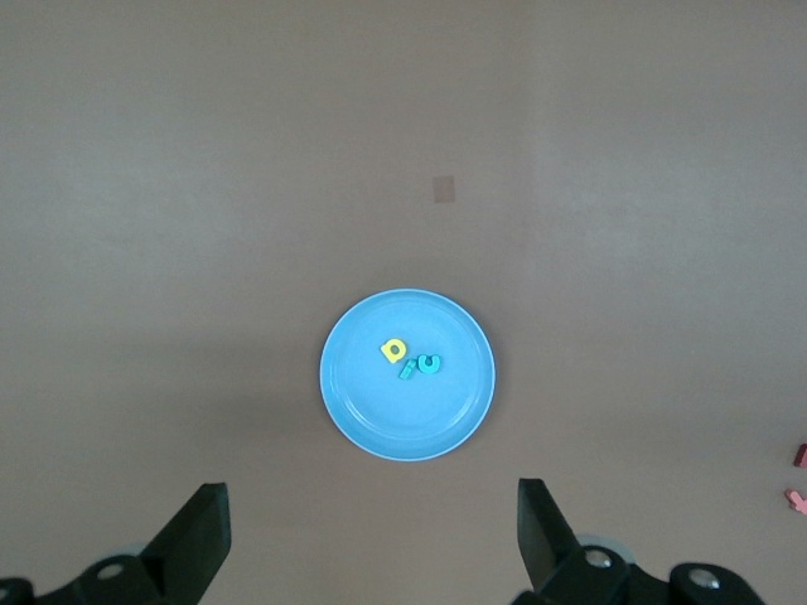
What distance along the pointing axis separates the jaws from the blue plate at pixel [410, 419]? Answer in a sentence.
Answer:
In the gripper's forward direction, the gap from the tips to the blue plate measures 40.2 cm.
Would the tool's pointing direction hit within 4 cm of the blue plate? True or false?
Answer:
False
